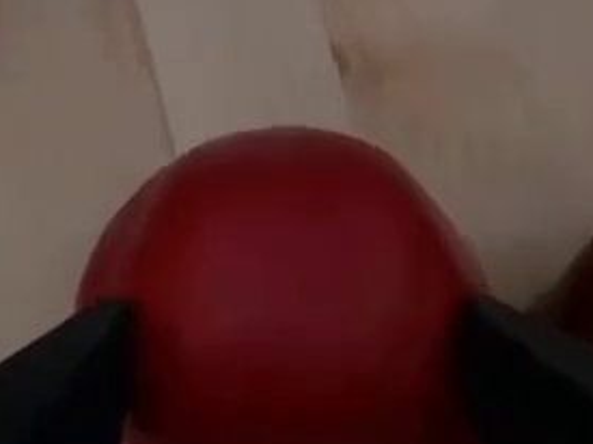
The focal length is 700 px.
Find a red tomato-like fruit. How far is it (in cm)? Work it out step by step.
Pixel: (283, 253)
Opposite edges: (140, 380), (454, 326)
Apparent size = sqrt((454 - 140)^2 + (380 - 326)^2) = 319 px
True size: about 4.5 cm
Depth = focal length * true size / apparent size = 700 * 4.5 / 319 = 9.9 cm
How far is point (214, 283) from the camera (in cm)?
9.5
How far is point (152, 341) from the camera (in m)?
0.097
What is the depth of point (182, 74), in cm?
18.2
